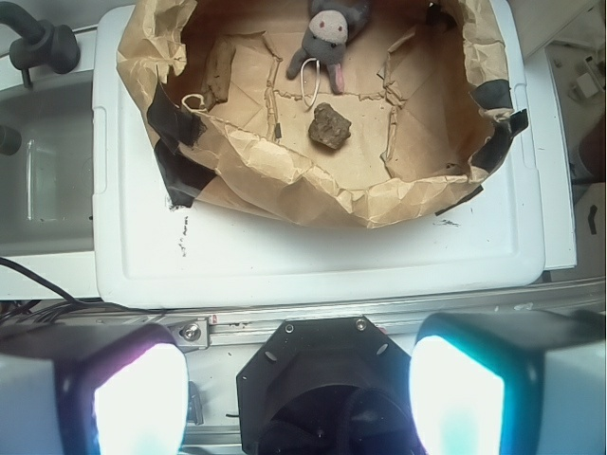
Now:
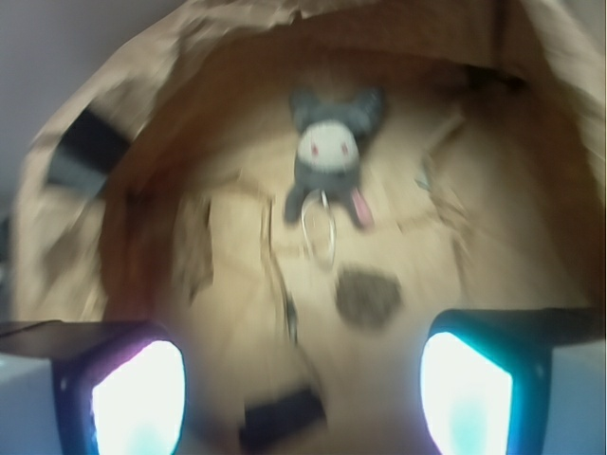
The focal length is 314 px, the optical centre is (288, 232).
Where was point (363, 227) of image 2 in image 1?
[336, 91]
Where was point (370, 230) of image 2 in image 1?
[339, 94]
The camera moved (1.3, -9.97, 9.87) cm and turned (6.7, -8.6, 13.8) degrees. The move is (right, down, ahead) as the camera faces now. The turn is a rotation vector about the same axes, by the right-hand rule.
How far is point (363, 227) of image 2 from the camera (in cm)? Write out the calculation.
Match in image 1: (336, 91)
Lens distortion: small
Without the rotation = (336, 91) rotated by (-6.7, 8.6, -13.8) degrees = (351, 117)
Shift in y = 117 - 227 = -110 px
Pixels from centre = 117 - 232 = -115 px
Depth = (focal length * move down - pixels from centre * move ahead) / shift = (314 * (-9.97) - (-115) * 9.87) / (-110) = (-3130.58 - (-1135.05)) / (-110) = -1995.53 / (-110) = 18.1 cm
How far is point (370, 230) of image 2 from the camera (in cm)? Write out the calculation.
Match in image 1: (339, 94)
Lens distortion: small
Without the rotation = (339, 94) rotated by (-6.7, 8.6, -13.8) degrees = (355, 119)
Shift in y = 119 - 230 = -111 px
Pixels from centre = 119 - 232 = -113 px
Depth = (focal length * move down - pixels from centre * move ahead) / shift = (314 * (-9.97) - (-113) * 9.87) / (-111) = (-3130.58 - (-1115.31)) / (-111) = -2015.27 / (-111) = 18.2 cm
